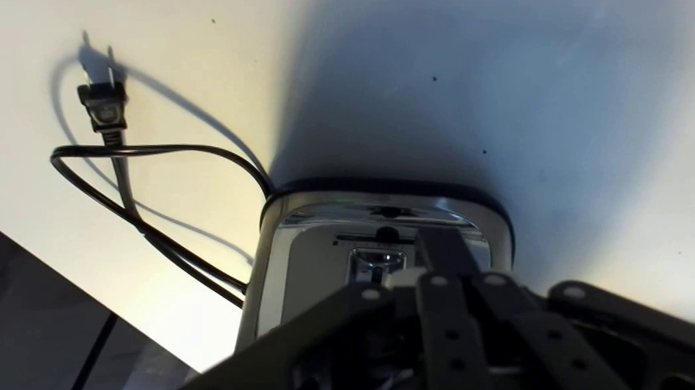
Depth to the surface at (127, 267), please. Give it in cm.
approx. 47.0cm
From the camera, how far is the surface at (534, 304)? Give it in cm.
approx. 11.7cm
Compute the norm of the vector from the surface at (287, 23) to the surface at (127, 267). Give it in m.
approx. 0.317m
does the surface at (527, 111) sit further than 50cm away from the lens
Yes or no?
no
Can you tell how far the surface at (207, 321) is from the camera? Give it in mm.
approx. 525mm
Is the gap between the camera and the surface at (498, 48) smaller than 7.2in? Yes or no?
no
